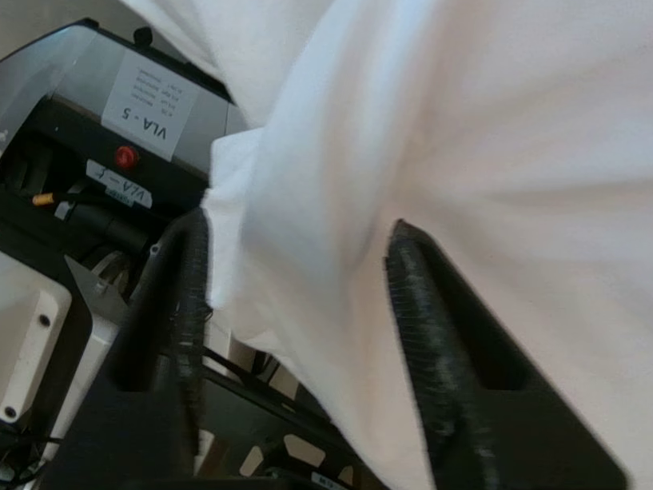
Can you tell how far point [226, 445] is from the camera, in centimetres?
39.3 centimeters

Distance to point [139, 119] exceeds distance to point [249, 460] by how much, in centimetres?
28.3 centimeters

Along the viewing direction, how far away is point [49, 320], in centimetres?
38.8 centimeters

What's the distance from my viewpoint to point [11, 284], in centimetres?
36.6 centimeters

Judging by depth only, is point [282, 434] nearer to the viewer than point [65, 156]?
yes

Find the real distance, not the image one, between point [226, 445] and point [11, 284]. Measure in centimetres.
20.8 centimeters

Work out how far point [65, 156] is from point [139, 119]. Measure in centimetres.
13.5 centimeters

